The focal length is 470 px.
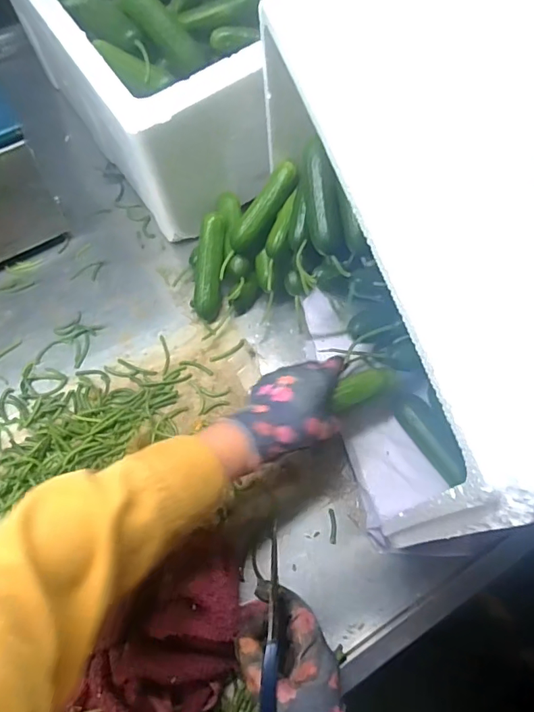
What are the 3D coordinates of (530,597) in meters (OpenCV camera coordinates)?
(0.677, 0.622, 1.207)

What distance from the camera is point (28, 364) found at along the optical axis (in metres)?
0.55

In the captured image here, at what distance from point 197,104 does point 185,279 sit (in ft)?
0.66

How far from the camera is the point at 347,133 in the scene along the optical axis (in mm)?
325

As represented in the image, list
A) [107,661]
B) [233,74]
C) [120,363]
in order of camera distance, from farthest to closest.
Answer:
[120,363]
[233,74]
[107,661]

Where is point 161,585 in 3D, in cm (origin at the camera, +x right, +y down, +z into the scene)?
(-9.0, 19.6, 39.2)

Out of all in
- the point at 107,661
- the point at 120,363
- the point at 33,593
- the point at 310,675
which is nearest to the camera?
the point at 33,593

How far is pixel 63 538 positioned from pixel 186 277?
1.274 feet

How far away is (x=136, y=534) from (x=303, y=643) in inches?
6.22

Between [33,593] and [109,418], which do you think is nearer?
[33,593]

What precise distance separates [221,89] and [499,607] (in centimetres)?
135.7

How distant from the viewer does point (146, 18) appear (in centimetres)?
52.7

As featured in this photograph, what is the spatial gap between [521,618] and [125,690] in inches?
45.89

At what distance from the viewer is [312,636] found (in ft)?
1.15

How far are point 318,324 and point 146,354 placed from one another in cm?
20.7

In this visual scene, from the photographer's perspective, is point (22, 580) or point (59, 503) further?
point (59, 503)

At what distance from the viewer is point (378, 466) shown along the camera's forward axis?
47.7 cm

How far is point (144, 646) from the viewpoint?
0.38 m

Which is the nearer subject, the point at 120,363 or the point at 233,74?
the point at 233,74

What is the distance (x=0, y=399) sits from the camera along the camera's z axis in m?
0.53

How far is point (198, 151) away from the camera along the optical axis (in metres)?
0.53

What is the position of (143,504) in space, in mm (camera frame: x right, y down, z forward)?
(-83, 100, 309)

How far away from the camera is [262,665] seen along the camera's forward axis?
0.33 m
